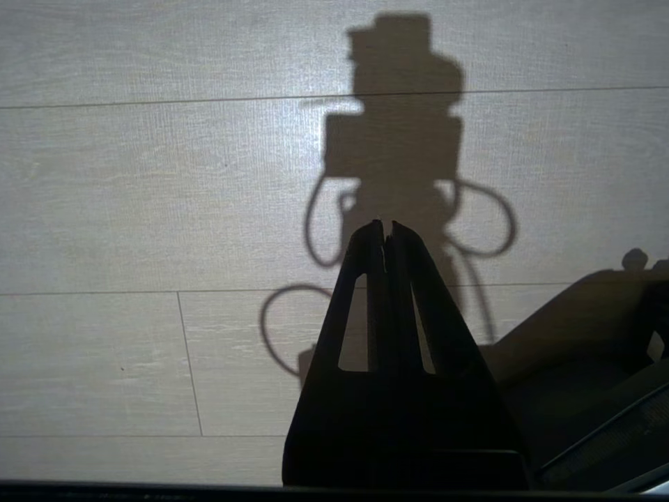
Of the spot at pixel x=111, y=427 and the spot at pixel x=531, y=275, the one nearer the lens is the spot at pixel x=531, y=275.
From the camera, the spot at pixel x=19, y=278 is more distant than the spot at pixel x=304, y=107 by 3.0 inches.
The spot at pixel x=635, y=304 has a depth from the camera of 19.0 inches.
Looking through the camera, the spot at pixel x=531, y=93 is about 16.5 inches away.
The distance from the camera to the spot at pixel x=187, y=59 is 16.7 inches.
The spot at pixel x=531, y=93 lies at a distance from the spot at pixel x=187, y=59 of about 12.7 inches.
